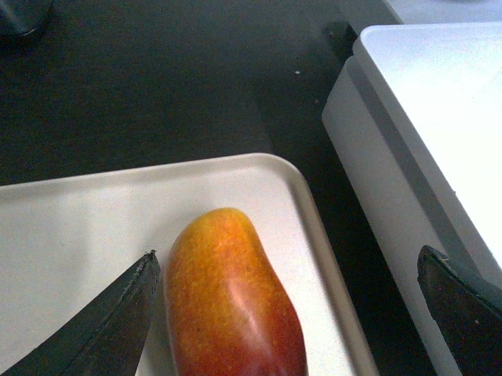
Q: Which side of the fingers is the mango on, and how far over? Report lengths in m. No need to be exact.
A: left: 0.02
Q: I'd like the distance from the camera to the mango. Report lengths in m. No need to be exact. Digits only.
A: 0.13
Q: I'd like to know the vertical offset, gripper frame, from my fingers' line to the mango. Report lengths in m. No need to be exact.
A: down: 0.04
